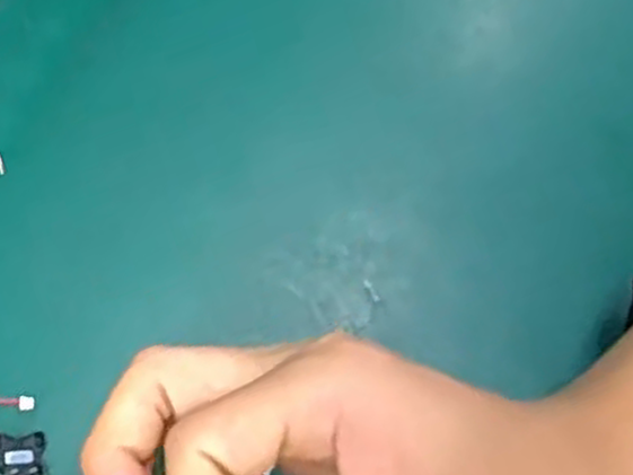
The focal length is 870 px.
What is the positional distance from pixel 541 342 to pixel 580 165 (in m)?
0.097

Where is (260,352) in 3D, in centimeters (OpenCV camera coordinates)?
(-1.6, 3.1, 24.4)

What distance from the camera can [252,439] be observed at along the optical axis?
0.706 feet

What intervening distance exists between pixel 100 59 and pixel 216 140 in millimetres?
65

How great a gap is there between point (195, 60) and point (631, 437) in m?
0.234

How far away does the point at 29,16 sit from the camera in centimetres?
37.8

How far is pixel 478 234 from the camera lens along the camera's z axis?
37.5 centimetres

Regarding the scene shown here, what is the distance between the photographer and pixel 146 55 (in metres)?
0.378

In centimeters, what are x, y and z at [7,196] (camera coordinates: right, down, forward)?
(-13.0, -1.7, 35.3)

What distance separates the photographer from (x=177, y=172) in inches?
14.26

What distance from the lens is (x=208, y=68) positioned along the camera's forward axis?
0.384 meters

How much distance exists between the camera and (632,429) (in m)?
0.240

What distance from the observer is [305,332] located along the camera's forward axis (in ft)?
1.131

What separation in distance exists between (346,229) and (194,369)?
136mm

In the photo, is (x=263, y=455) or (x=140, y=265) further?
(x=140, y=265)

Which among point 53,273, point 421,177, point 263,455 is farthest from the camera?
point 421,177

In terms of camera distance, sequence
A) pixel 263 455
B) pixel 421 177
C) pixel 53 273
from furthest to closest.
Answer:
1. pixel 421 177
2. pixel 53 273
3. pixel 263 455

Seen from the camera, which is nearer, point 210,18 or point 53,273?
point 53,273

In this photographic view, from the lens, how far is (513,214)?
1.262 feet

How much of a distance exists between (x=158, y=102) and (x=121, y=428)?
18.1 cm

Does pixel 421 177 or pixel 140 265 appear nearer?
pixel 140 265

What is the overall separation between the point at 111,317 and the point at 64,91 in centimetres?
10.3

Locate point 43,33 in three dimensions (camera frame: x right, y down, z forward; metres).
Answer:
(-0.123, -0.092, 0.375)
